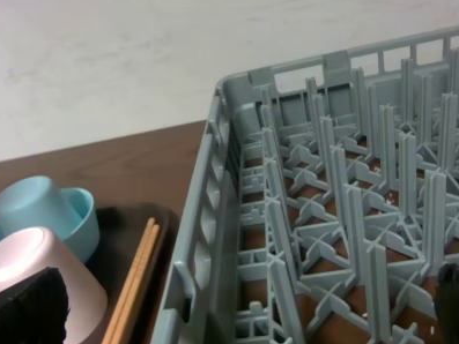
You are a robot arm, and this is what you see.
How long is a straight line from the fingertips to the large grey plastic dishwasher rack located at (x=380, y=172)?
roughly 31.7 centimetres
